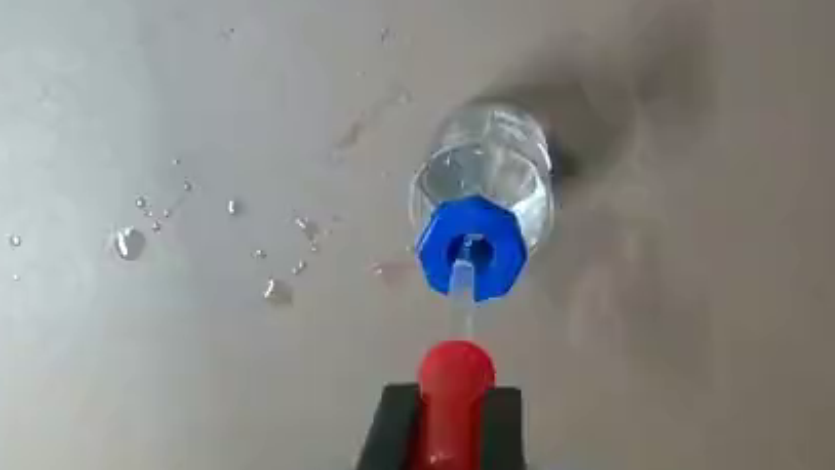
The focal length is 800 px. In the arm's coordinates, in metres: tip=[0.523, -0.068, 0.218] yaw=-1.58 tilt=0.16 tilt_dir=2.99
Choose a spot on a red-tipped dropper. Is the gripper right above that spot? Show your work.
Red-tipped dropper: at (450, 423)
Where the gripper would land: (481, 222)
Error right in the picture ≈ 0.001 m
Error up in the picture ≈ 0.010 m (measured in the arm's xy plane; from this camera angle, the point appears below the landing spot)
Picture right, in the arm's axes = (cos(yaw), sin(yaw)) = (cos(-1.58), sin(-1.58)) = (-0.009, -1.000)
Picture up, in the arm's axes = (-sin(yaw), cos(yaw)) = (1.000, -0.009)
Move = error right · picture right + error up · picture up = 0.001 · (-0.009, -1.000) + 0.010 · (1.000, -0.009) = (0.010, -0.001) m
Target = tip + move = (0.523, -0.068) + (0.010, -0.001) = (0.533, -0.069) m
Distance to move = √(0.010² + (-0.001)²) = 0.010 m
Lined up (within 0.02 m)? 0.010 < 0.02, so yes
